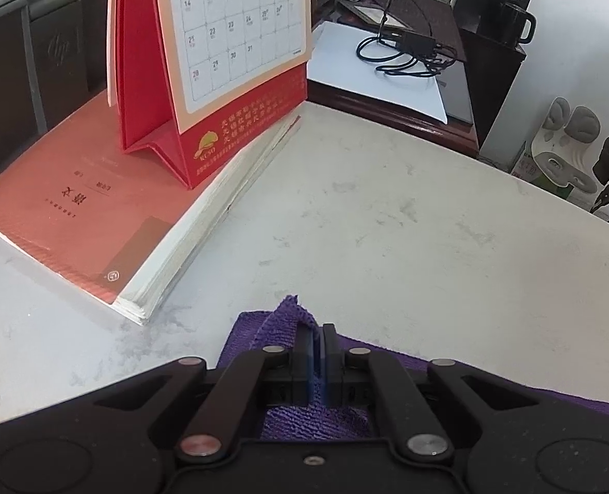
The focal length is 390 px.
[INFO] the pale marble table located at (x=409, y=224) or the orange book located at (x=99, y=218) in front: orange book
[INFO] far object point (x=438, y=62) vs point (x=137, y=276): point (x=438, y=62)
[INFO] depth at the red desk calendar located at (x=223, y=23) (centimeters): 21.1
